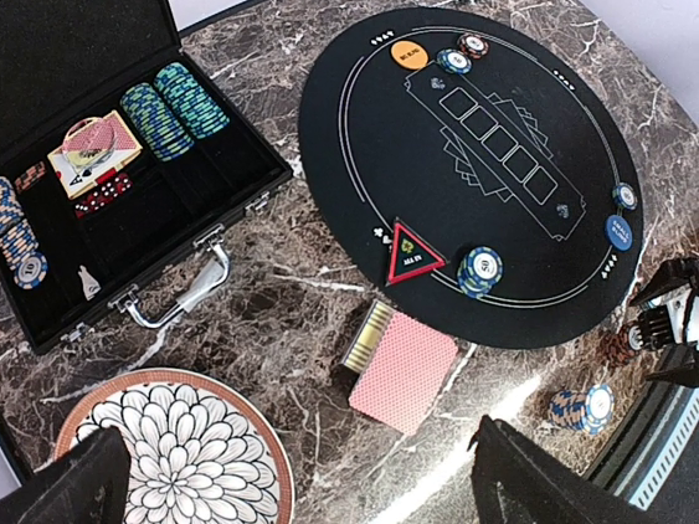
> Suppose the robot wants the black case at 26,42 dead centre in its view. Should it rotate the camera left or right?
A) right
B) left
B)
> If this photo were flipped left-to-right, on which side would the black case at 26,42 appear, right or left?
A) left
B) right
B)
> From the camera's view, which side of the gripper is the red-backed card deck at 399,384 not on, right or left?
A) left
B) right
A)
